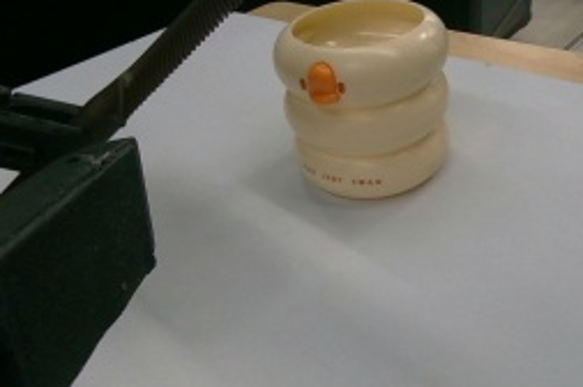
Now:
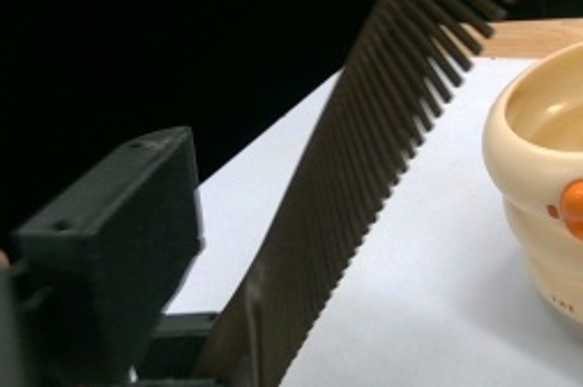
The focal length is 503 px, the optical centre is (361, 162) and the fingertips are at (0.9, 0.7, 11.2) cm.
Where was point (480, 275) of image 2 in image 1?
[264, 162]
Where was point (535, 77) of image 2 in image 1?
[316, 16]
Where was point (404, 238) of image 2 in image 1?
[215, 138]
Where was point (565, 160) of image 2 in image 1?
[315, 51]
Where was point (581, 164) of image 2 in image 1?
[323, 54]
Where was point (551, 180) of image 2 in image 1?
[306, 63]
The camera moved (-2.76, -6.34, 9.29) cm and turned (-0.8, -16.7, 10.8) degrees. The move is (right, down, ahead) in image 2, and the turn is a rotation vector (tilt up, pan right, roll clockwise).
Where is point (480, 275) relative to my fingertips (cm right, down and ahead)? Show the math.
Same point in image 1: (264, 162)
Lens distortion: small
Corrected for the turn = (264, 162) rotated by (0.8, 16.7, -10.8) degrees = (412, 159)
Shift in y = 159 - 275 = -116 px
Pixels from centre = 159 - 162 = -3 px
Depth = (focal length * move down - pixels from centre * move ahead) / shift = (503 * (-6.34) - (-3) * 9.29) / (-116) = (-3189.02 - (-27.87)) / (-116) = -3161.15 / (-116) = 27.3 cm
Right of the camera = (x - centre x) * depth / focal length = (480 - 361) * 27.3 / 503 = 6.5 cm
Down from the camera = (y - centre y) * depth / focal length = (275 - 162) * 27.3 / 503 = 6.1 cm
From the fingertips = (right, down, depth) - fingertips = (6.5, 6.1, 27.3) - (0.9, 0.7, 11.2) = (5.6, 5.4, 16.1) cm
Between the fingers? no
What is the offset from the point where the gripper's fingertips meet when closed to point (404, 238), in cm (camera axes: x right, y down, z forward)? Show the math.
Same point in image 1: (215, 138)
Lens distortion: small
Corrected for the turn = (215, 138) rotated by (0.8, 16.7, -10.8) degrees = (362, 145)
Shift in y = 145 - 238 = -93 px
Pixels from centre = 145 - 162 = -17 px
Depth = (focal length * move down - pixels from centre * move ahead) / shift = (503 * (-6.34) - (-17) * 9.29) / (-93) = (-3189.02 - (-157.93)) / (-93) = -3031.09 / (-93) = 32.6 cm
Right of the camera = (x - centre x) * depth / focal length = (404 - 361) * 32.6 / 503 = 2.8 cm
Down from the camera = (y - centre y) * depth / focal length = (238 - 162) * 32.6 / 503 = 4.9 cm
From the fingertips = (right, down, depth) - fingertips = (2.8, 4.9, 32.6) - (0.9, 0.7, 11.2) = (1.9, 4.2, 21.4) cm
Between the fingers? no
